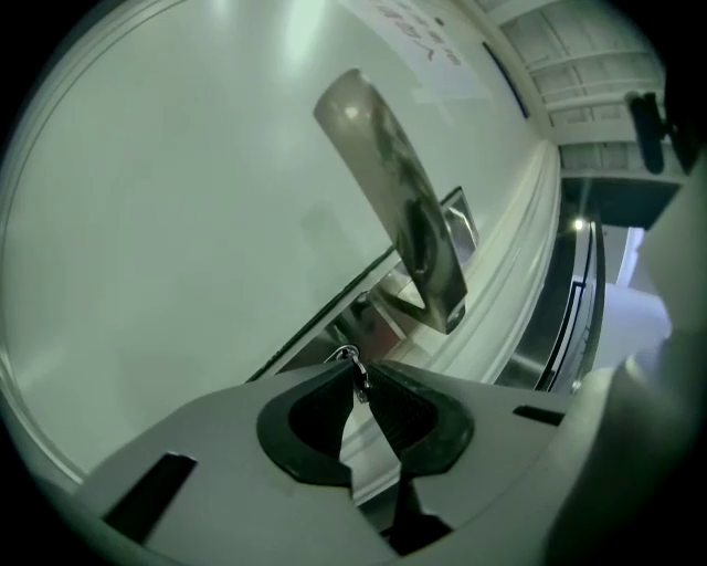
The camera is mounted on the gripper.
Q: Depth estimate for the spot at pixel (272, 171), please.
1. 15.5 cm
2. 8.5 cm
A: 2. 8.5 cm
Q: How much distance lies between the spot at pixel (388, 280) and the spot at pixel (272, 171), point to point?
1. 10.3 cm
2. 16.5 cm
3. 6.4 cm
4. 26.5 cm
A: 1. 10.3 cm
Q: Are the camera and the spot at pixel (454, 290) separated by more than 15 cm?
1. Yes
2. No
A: 2. No
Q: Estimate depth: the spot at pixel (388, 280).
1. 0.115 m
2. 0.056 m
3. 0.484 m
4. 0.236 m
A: 1. 0.115 m
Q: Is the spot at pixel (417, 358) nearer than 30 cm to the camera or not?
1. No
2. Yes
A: 2. Yes
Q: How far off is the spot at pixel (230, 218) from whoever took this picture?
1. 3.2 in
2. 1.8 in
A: 1. 3.2 in
